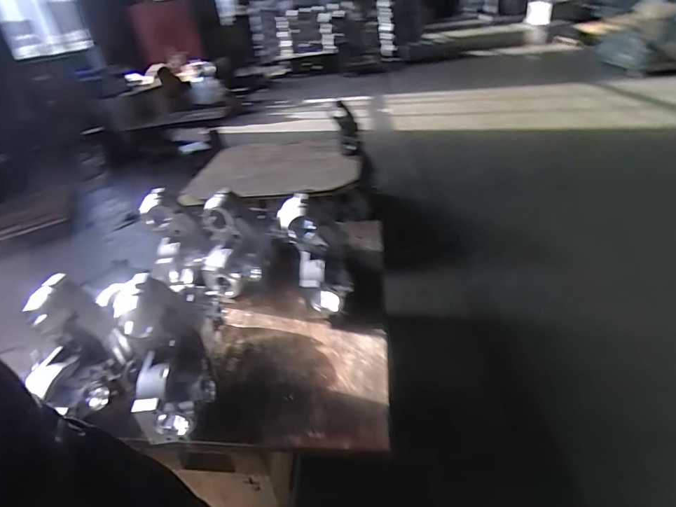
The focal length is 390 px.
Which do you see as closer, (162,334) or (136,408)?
(136,408)

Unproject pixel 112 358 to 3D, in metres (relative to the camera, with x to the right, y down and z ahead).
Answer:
(-0.604, 0.280, 1.002)

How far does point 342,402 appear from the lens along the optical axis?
97.8cm

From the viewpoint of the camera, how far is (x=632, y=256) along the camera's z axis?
218.2cm

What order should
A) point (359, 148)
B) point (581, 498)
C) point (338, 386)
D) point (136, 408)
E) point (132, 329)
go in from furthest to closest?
point (359, 148)
point (581, 498)
point (338, 386)
point (132, 329)
point (136, 408)

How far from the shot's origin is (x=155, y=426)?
2.834 feet

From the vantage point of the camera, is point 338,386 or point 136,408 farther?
point 338,386

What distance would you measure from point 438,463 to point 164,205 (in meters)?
1.34

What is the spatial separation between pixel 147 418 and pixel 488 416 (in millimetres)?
1161

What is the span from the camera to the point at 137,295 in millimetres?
913

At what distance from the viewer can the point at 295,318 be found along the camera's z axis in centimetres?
125.6

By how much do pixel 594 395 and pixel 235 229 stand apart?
1.38 meters

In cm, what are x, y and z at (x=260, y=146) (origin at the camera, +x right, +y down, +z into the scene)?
(-58.0, -78.0, 282.1)

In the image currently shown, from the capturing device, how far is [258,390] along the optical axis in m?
1.03

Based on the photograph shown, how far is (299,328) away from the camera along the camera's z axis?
1.22 metres

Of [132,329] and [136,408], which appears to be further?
[132,329]

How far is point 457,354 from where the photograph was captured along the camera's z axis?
5.267ft

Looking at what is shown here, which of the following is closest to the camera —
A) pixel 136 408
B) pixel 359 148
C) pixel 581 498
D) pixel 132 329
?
pixel 136 408

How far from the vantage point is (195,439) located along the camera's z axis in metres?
0.91

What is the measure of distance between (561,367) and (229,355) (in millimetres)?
1191

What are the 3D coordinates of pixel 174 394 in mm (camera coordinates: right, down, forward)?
(-378, 324, 873)

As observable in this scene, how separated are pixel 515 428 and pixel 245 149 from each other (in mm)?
2333

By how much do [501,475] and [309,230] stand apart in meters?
1.00
